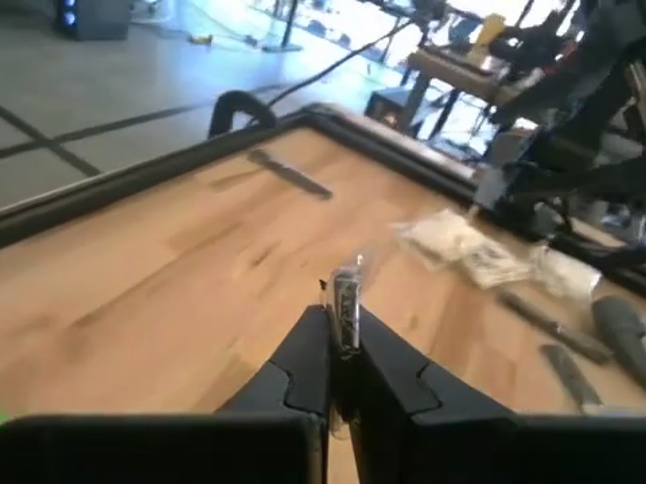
Which is closer to where the photo was taken from, the tiny sachet at pixel column 346, row 299 or the spot at pixel column 14, row 360? tiny sachet at pixel column 346, row 299
Camera distance of the spot at pixel column 630, row 394? Use mm. A rough figure will do. 439
Say whether the spot at pixel column 374, row 307 sits closer to the lens than the spot at pixel column 6, row 102 does. Yes
Compared with the spot at pixel column 491, row 202, is the spot at pixel column 24, row 315 farther from the camera? No
The spot at pixel column 450, row 55 is how far from the camera? Use mm. A rough figure will do. 1824
What is the true 3D distance from the spot at pixel column 491, row 202 to the tiny sachet at pixel column 346, row 299? Use mm. A rough figure will do. 625
